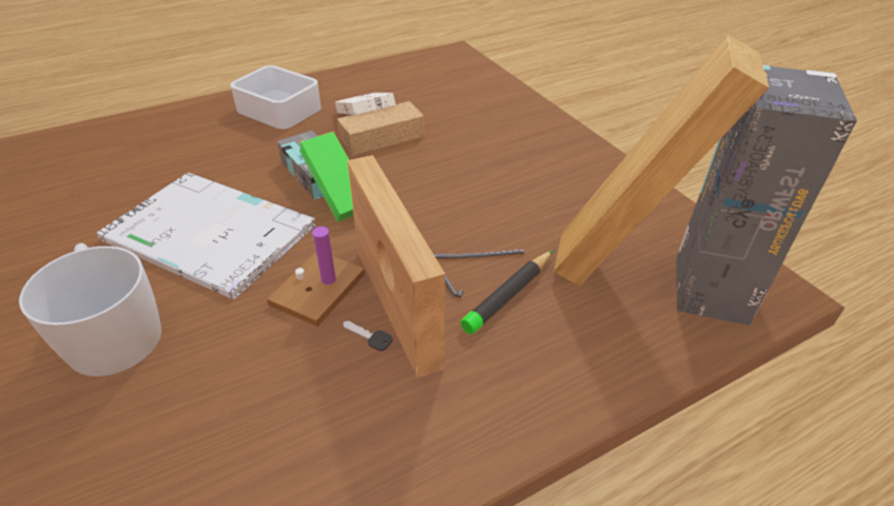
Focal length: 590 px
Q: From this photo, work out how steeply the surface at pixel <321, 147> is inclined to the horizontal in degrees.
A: 30
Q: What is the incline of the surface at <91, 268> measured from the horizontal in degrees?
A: 87
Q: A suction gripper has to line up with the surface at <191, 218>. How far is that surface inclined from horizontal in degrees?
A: 0
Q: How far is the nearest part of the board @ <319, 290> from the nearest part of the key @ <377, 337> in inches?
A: 0.8
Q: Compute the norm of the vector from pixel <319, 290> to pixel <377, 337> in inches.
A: 3.3
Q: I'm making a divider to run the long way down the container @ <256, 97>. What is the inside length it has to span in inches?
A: 3.8
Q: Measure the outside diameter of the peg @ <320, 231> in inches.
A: 0.6
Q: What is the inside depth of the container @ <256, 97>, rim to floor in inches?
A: 1.5
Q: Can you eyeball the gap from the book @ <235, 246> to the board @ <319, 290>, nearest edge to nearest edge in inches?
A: 1.4
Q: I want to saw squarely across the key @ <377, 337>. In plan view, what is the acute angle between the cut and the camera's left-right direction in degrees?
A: 60
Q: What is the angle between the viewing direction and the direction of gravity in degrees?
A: 48
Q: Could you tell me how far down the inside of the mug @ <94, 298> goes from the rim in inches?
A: 2.8
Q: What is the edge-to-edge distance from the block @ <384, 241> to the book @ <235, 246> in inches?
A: 2.8
